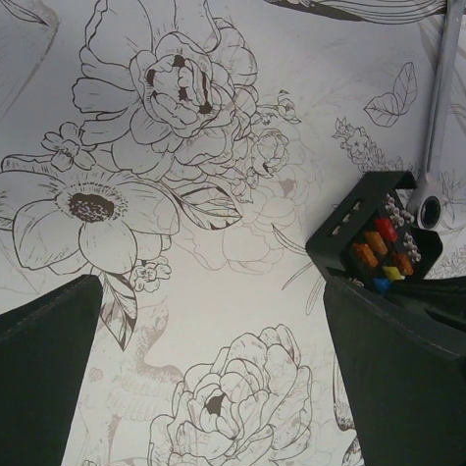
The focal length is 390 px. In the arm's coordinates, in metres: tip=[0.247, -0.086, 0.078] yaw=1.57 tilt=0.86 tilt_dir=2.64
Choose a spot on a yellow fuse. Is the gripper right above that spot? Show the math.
Yellow fuse: pixel (374, 239)
Going straight down, the gripper lands at: (138, 251)
Offset right in the image ≈ 0.163 m
Offset up in the image ≈ -0.003 m
Image right, in the arm's axes = (cos(yaw), sin(yaw)) = (cos(1.57), sin(1.57)) = (0.001, 1.000)
Image up, in the arm's axes = (-sin(yaw), cos(yaw)) = (-1.000, 0.001)
Move = offset right × image right + offset up × image up = 0.163 × (0.001, 1.000) + (-0.003) × (-1.000, 0.001) = (0.003, 0.163) m
New position = tip + move = (0.247, -0.086) + (0.003, 0.163) = (0.250, 0.077) m
Length of the move = √(0.003² + 0.163²) = 0.163 m
Lined up (within 0.02 m)? 0.163 ≥ 0.02, so no
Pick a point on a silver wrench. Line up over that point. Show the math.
Silver wrench: pixel (424, 205)
Going straight down, the gripper lands at: (138, 251)
Offset right in the image ≈ 0.244 m
Offset up in the image ≈ 0.018 m
Image right, in the arm's axes = (cos(yaw), sin(yaw)) = (cos(1.57), sin(1.57)) = (0.001, 1.000)
Image up, in the arm's axes = (-sin(yaw), cos(yaw)) = (-1.000, 0.001)
Move = offset right × image right + offset up × image up = 0.244 × (0.001, 1.000) + 0.018 × (-1.000, 0.001) = (-0.018, 0.244) m
New position = tip + move = (0.247, -0.086) + (-0.018, 0.244) = (0.229, 0.158) m
Length of the move = √((-0.018)² + 0.244²) = 0.245 m
Lined up already (within 0.02 m)? 0.245 ≥ 0.02, so no
